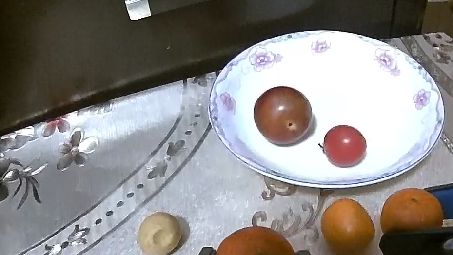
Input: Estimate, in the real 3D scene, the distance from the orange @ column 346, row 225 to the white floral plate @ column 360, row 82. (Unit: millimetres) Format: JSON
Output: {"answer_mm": 156}
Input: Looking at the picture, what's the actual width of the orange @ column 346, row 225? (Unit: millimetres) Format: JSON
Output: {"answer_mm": 29}
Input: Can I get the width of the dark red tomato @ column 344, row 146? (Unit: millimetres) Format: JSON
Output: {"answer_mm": 30}
